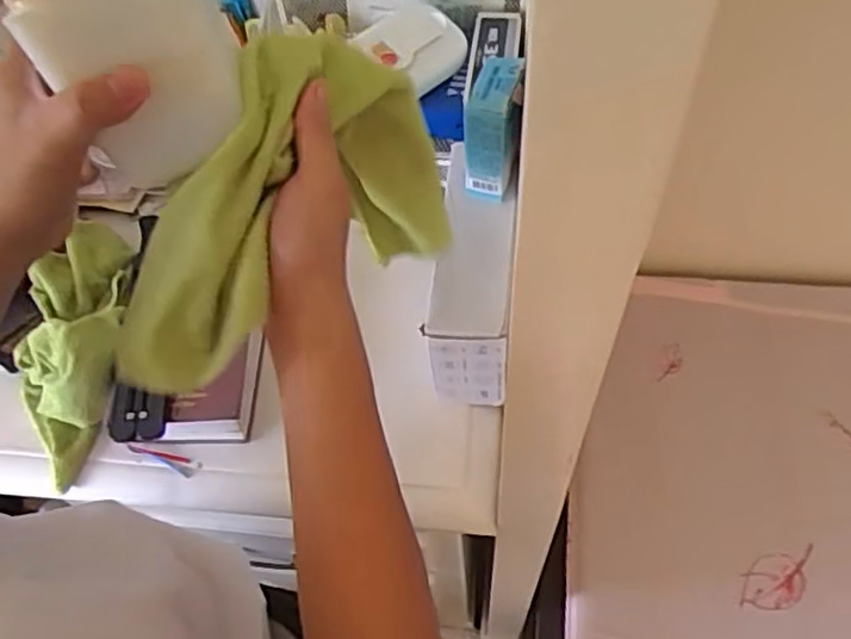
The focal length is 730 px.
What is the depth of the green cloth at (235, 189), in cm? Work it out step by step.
Edges: (399, 71), (117, 377)
Real size: about 24.2 cm
Apparent size = sqrt((399 - 117)^2 + (377 - 71)^2) = 416 px
Distance = focal length * real size / apparent size = 730 * 24.2 / 416 = 42.5 cm
